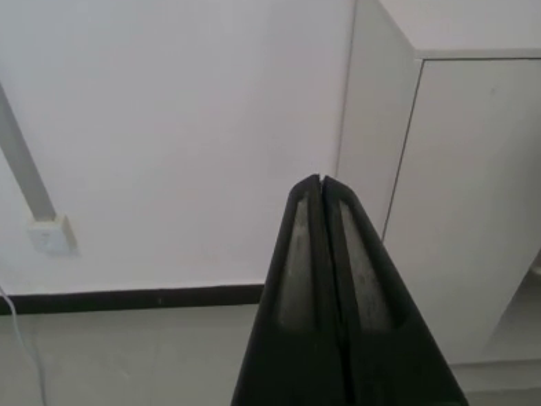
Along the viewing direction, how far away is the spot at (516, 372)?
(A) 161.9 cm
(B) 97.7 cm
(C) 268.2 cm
(B)
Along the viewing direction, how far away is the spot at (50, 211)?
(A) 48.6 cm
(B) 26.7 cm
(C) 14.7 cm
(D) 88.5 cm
(D)
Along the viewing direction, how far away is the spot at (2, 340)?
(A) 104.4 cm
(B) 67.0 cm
(A)
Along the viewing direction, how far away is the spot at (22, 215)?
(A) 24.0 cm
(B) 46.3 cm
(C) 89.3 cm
(C)
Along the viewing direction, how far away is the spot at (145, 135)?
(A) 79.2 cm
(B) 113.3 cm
(A)
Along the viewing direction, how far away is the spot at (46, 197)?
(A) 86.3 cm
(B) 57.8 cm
(A)
